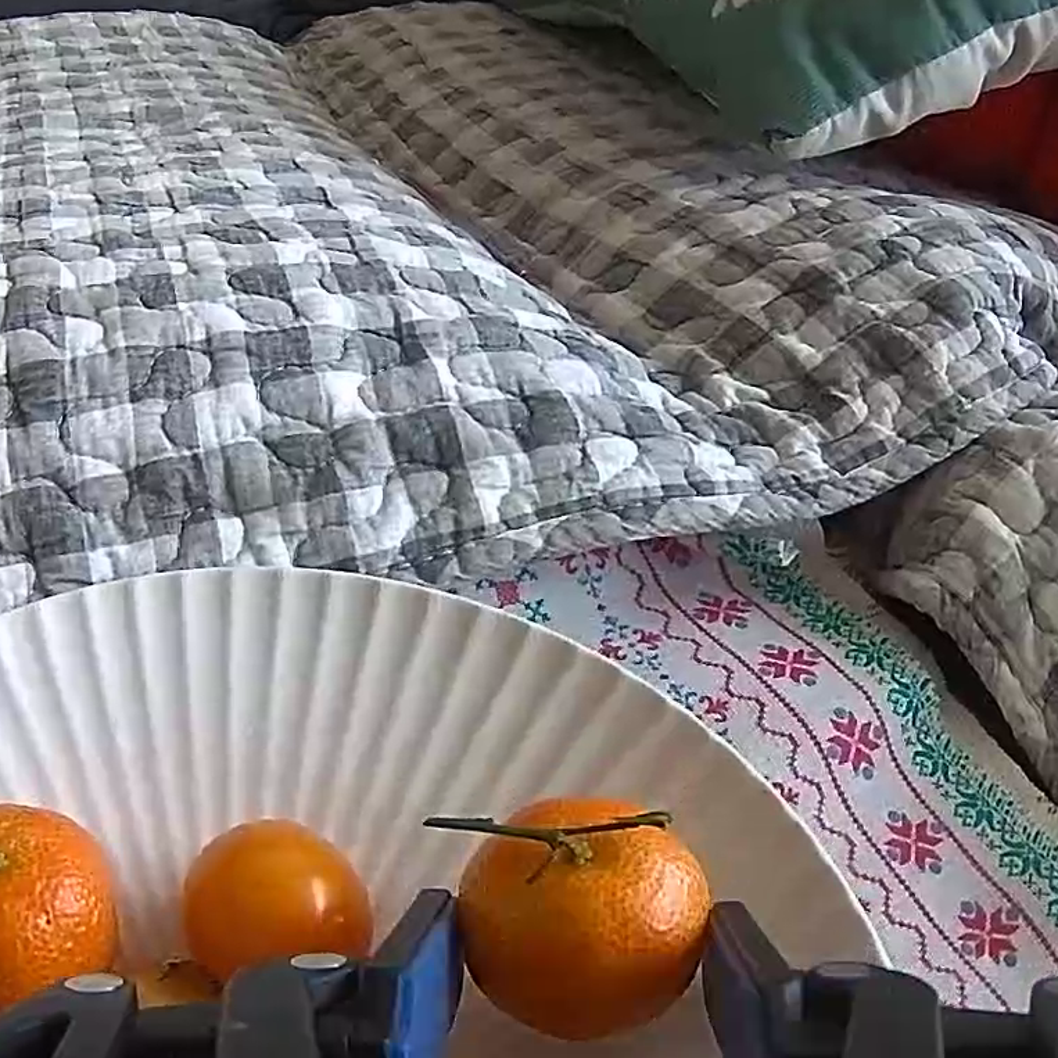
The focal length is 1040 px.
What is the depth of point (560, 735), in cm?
19.4
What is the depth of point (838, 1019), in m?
0.104
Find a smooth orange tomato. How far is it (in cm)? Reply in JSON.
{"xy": [276, 896], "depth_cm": 15.2}
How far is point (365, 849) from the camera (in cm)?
18.8
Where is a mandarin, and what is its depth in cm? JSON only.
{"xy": [585, 921], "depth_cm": 13.6}
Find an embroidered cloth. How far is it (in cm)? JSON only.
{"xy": [835, 706], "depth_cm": 24.8}
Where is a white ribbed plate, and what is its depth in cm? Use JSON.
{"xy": [280, 678], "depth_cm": 19.4}
